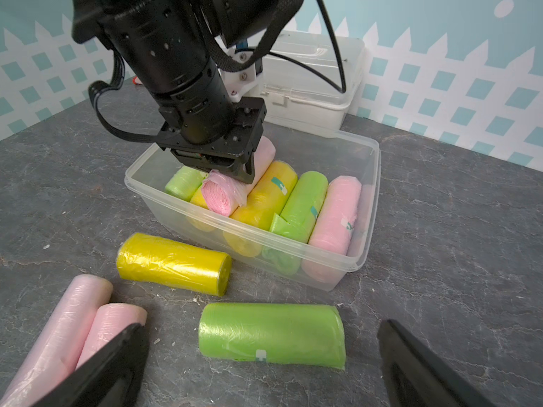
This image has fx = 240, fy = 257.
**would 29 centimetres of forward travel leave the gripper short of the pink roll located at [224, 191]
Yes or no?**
no

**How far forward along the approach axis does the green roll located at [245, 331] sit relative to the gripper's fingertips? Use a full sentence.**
The forward offset of the green roll located at [245, 331] from the gripper's fingertips along the gripper's axis is 9.5 centimetres.

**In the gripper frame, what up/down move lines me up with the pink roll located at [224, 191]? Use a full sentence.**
The TCP, moving up or down in the end effector's frame to center on the pink roll located at [224, 191], needs to go 2.5 centimetres down.

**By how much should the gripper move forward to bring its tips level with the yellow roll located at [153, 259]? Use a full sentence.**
The gripper's remaining advance to be level with the yellow roll located at [153, 259] is 16.0 centimetres.

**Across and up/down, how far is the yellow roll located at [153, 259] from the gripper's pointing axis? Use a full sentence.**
The in-plane displacement from the gripper axis to the yellow roll located at [153, 259] amounts to 12.7 centimetres left and 8.8 centimetres down.

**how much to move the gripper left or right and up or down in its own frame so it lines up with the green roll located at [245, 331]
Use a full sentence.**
The in-plane displacement from the gripper axis to the green roll located at [245, 331] amounts to 1.6 centimetres left and 11.8 centimetres down.

